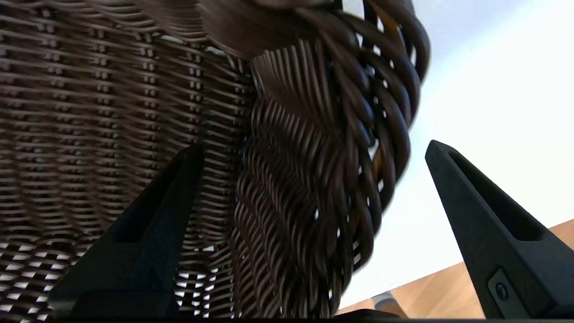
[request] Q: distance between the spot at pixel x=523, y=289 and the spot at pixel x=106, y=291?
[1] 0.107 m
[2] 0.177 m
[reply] 1
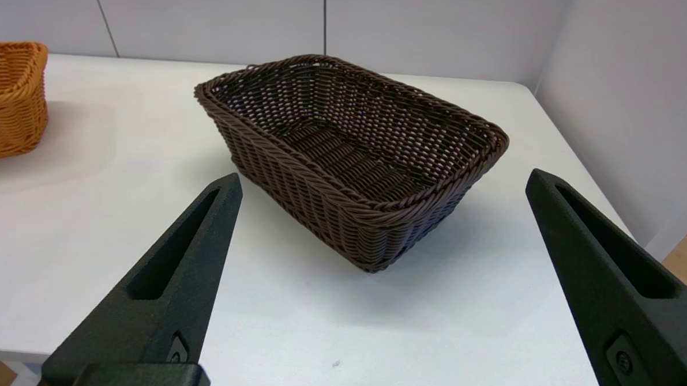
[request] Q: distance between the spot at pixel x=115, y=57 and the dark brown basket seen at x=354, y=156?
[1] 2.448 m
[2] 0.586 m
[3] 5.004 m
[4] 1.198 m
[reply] 2
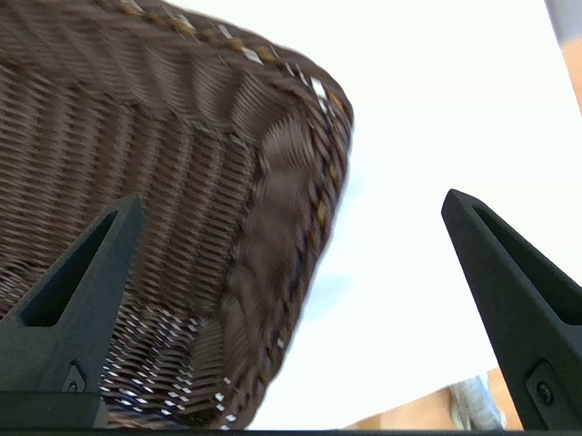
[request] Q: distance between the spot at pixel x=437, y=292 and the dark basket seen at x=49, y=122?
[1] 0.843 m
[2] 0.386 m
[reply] 2
